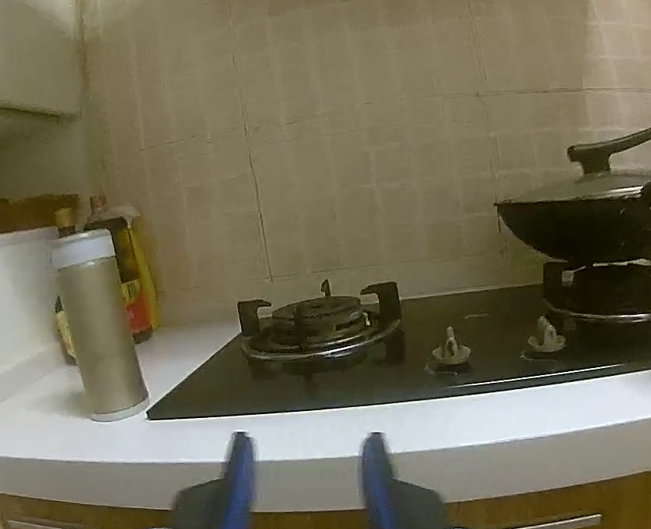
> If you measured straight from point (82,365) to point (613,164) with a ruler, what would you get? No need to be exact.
0.93 m
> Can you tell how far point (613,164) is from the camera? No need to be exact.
0.80 m
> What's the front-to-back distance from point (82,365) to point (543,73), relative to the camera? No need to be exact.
0.34 m
